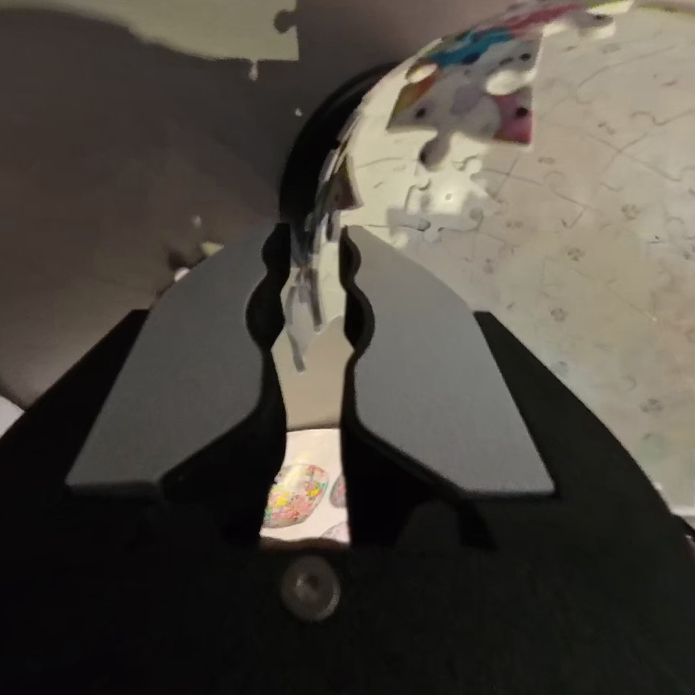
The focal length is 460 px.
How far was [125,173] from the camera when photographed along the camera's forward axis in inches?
4.81

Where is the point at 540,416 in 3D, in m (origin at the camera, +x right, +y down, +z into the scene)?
(0.030, 0.009, 0.078)

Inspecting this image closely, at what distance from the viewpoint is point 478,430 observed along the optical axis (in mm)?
75

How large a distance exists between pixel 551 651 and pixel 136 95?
13.6 centimetres

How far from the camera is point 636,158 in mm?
123

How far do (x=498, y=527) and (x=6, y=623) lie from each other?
0.187 feet

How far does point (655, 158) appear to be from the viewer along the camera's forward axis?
12.0 cm

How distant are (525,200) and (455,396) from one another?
0.320 ft

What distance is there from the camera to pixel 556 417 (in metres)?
0.079

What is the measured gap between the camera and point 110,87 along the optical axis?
107mm

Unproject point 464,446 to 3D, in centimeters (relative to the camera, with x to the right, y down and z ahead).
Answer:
(1.7, 1.3, 7.3)

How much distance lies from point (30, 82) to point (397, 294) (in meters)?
0.102

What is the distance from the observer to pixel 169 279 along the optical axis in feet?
0.490

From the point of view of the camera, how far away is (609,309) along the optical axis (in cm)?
15.4

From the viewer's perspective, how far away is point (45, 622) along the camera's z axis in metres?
0.050

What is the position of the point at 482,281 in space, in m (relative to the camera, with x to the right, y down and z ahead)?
(0.049, -0.027, 0.171)
